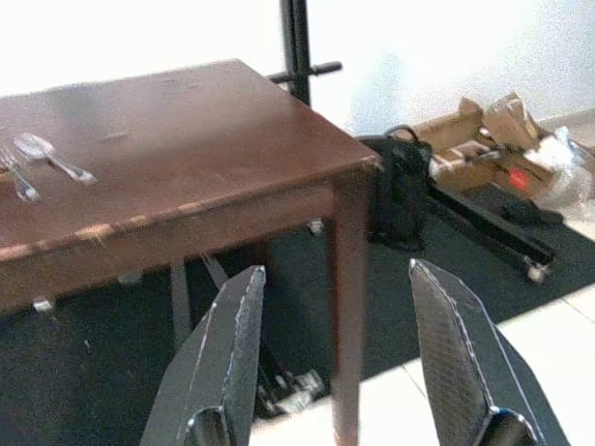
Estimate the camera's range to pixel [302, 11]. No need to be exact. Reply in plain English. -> Around 1126 mm.
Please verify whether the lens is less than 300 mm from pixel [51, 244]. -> no
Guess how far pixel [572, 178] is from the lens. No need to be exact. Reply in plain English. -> Roughly 1336 mm from the viewpoint.
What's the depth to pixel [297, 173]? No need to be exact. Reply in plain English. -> Somewhere near 475 mm.
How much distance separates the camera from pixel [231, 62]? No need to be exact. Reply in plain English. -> Estimated at 956 mm.
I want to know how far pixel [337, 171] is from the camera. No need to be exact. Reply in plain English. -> Around 480 mm.
